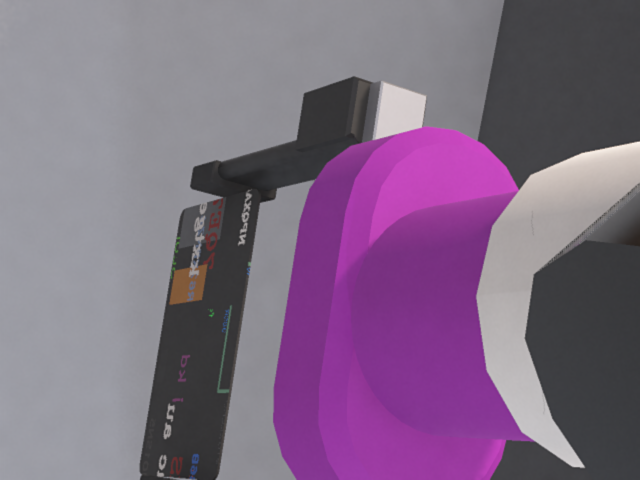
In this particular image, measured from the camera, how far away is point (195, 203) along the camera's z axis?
1.72m

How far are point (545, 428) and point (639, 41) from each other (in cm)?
66.0

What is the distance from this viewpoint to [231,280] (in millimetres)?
429

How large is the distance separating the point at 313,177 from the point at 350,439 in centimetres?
11.4

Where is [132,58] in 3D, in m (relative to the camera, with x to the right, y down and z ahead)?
(-0.233, -0.225, 1.804)

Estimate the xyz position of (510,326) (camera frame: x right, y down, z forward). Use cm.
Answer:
(3.4, 1.6, 26.2)

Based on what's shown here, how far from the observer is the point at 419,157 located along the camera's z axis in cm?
33.3

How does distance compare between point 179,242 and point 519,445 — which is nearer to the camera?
point 179,242

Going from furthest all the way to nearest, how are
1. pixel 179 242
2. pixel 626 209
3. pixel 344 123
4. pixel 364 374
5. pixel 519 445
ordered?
1. pixel 519 445
2. pixel 179 242
3. pixel 344 123
4. pixel 364 374
5. pixel 626 209

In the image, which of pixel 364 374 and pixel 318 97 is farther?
pixel 318 97

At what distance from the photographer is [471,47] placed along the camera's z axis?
1869 millimetres

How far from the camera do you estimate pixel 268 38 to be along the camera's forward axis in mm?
1841

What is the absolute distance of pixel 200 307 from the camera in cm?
44.4

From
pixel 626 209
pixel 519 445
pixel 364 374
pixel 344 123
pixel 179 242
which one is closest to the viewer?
pixel 626 209

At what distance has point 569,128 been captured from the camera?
108.3cm

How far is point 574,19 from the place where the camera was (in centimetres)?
119.9

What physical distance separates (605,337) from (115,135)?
157.1 centimetres

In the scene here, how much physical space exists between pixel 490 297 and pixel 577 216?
0.080ft

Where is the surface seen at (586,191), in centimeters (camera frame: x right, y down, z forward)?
(4.7, -0.9, 25.6)

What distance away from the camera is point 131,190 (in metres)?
1.72

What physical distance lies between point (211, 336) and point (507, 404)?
175mm
